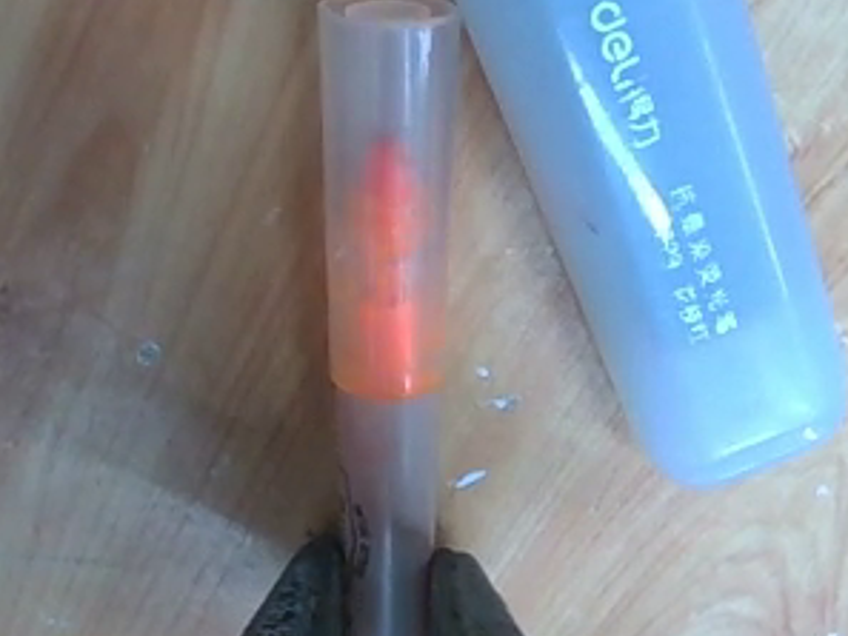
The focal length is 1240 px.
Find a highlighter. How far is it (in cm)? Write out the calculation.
Location: (652, 104)
Edges: (506, 121), (752, 22)
Size in pixels = √((752 - 506)² + (121 - 22)²) = 265 px
True size ≈ 2.3 cm
Distance = focal length · true size / size in pixels = 1240 · 2.3 / 265 = 10.8 cm
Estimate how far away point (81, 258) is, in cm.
12.8
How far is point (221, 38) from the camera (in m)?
0.118
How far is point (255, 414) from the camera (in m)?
0.140
